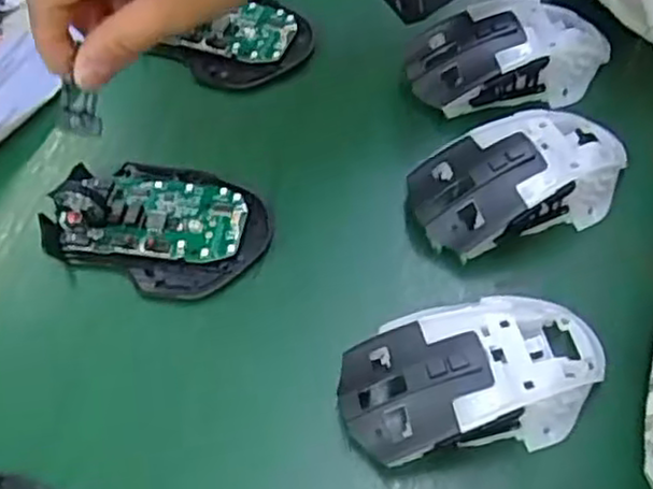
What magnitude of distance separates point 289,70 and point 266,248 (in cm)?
12.2

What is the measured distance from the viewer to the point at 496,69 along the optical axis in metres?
0.394

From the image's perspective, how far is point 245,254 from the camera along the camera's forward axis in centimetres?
37.7

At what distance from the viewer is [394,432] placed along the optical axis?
0.304 m

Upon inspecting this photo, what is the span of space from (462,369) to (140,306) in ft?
0.539

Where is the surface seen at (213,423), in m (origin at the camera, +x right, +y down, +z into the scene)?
(-0.053, 0.084, 0.349)

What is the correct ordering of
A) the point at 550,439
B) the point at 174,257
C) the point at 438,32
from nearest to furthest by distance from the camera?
the point at 550,439 → the point at 174,257 → the point at 438,32

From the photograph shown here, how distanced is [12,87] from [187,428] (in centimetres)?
23.8

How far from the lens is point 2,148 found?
422 millimetres

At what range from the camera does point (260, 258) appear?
376 mm

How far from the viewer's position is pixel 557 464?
12.69 inches

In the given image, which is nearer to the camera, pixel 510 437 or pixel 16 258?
pixel 510 437

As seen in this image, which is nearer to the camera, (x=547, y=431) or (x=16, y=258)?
(x=547, y=431)

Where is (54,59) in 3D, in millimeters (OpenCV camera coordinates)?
(-115, -78, 317)

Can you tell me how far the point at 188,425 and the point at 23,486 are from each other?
0.074 m

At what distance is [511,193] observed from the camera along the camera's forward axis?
0.351 meters

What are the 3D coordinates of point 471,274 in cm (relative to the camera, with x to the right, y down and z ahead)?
(7.2, 1.5, 36.9)

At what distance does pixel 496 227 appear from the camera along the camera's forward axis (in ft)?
1.147

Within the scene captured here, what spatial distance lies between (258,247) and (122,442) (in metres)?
0.113

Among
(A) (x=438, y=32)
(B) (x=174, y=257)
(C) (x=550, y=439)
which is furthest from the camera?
(A) (x=438, y=32)

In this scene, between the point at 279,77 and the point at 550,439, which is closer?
the point at 550,439

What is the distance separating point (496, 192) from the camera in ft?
1.160
